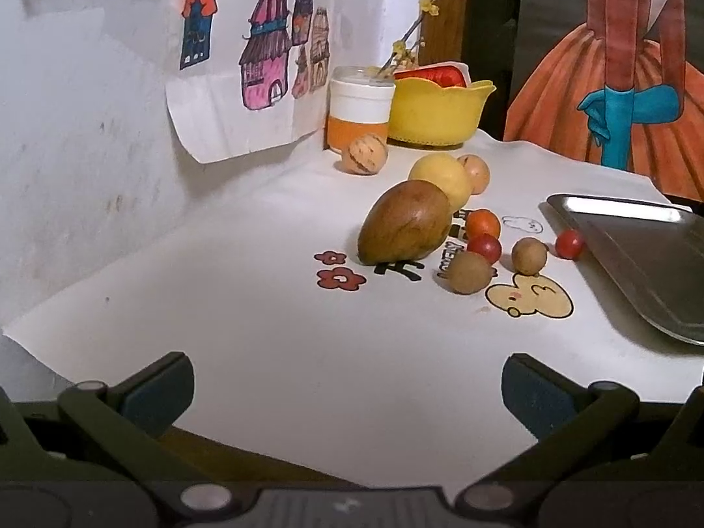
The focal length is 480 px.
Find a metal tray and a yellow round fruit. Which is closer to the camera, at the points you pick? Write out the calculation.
Metal tray: at (681, 271), depth: about 34.9 cm
Yellow round fruit: at (439, 168), depth: about 41.0 cm
Depths: 34.9 < 41.0
Closer: metal tray
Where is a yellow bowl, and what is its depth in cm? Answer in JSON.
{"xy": [428, 116], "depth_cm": 64.2}
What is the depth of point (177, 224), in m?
0.352
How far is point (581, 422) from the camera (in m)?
0.078
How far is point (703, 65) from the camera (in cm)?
82.9
